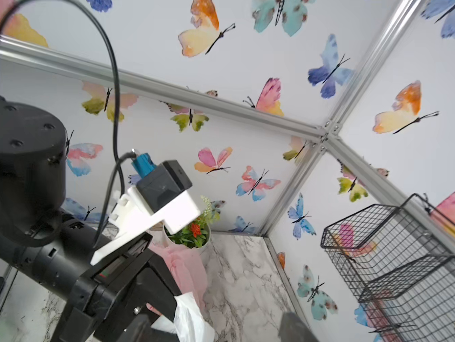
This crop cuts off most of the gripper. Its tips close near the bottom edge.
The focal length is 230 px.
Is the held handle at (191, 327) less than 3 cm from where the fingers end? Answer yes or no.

No

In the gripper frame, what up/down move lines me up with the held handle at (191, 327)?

Down: 6.4 cm

